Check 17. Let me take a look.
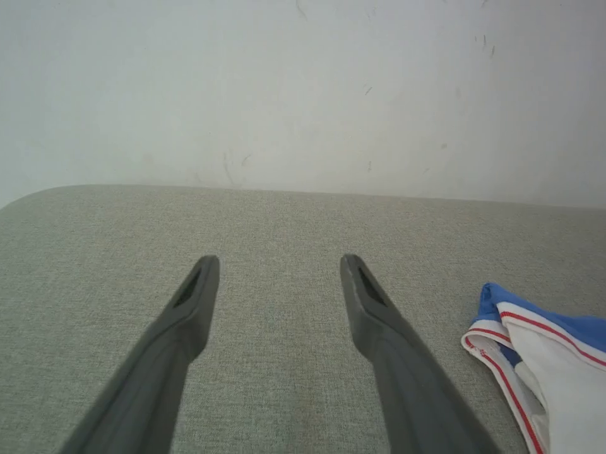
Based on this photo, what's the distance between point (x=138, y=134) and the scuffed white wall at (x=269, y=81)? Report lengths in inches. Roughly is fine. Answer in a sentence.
From point (x=138, y=134) to the scuffed white wall at (x=269, y=81) it is 10 inches.
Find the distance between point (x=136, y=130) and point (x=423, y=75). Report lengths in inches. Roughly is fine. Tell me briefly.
Point (x=136, y=130) and point (x=423, y=75) sit about 19 inches from each other.
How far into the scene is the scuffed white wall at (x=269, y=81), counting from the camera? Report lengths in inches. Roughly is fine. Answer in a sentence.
The image puts the scuffed white wall at (x=269, y=81) at a depth of 20 inches.
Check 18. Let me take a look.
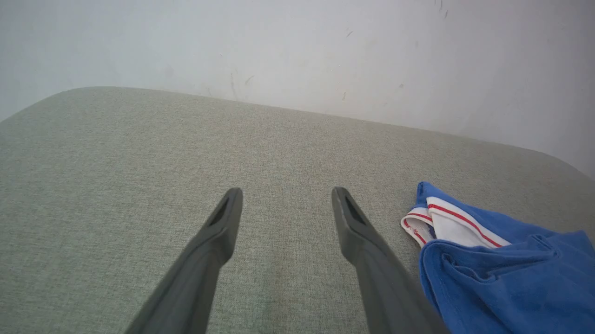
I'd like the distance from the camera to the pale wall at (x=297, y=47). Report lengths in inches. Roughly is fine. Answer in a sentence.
Along the camera's viewing axis, the pale wall at (x=297, y=47) is 19 inches out.
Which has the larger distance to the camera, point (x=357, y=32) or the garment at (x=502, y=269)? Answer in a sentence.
Of the pair point (x=357, y=32) and the garment at (x=502, y=269), the one farther out is point (x=357, y=32).
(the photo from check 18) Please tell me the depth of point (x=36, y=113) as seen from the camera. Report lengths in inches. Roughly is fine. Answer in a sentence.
From where the picture was taken, point (x=36, y=113) is about 12 inches away.
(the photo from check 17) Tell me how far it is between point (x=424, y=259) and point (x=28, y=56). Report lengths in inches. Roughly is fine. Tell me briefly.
distance from point (x=424, y=259) to point (x=28, y=56) is roughly 26 inches
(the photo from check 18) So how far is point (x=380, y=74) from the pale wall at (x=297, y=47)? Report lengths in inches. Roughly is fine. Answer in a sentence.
Point (x=380, y=74) and the pale wall at (x=297, y=47) sit about 8 inches from each other.
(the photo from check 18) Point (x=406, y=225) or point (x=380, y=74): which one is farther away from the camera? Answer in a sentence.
Of point (x=406, y=225) and point (x=380, y=74), the one sitting further away is point (x=380, y=74).
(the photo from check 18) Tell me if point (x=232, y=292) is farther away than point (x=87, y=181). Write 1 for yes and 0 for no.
0
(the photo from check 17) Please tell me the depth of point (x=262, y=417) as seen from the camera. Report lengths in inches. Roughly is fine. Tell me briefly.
Looking through the camera, point (x=262, y=417) is about 8 inches away.
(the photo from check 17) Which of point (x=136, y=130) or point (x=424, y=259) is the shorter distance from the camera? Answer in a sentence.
Between point (x=424, y=259) and point (x=136, y=130), the nearer to the camera turns out to be point (x=424, y=259).
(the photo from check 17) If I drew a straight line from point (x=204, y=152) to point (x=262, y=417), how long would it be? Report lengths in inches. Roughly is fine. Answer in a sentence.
The real-world distance between point (x=204, y=152) and point (x=262, y=417) is approximately 19 inches.
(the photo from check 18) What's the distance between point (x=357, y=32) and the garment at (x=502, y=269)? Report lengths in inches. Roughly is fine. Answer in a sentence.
A string stretched from point (x=357, y=32) to the garment at (x=502, y=269) would measure 18 inches.
